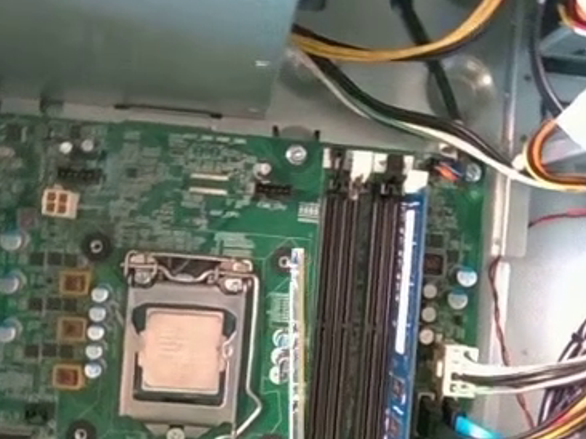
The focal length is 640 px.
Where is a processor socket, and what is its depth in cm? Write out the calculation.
Position in the image: (192, 303)
Edges: (186, 434), (193, 255)
Span in the image = sqrt((193 - 186)**2 + (434 - 255)**2) = 179 px
Real span ~ 7.1 cm
Distance from the camera = focal length * real span / span in the image = 640 * 7.1 / 179 = 25.4 cm
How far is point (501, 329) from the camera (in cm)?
27.4
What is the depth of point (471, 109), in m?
0.274
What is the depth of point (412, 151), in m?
0.262
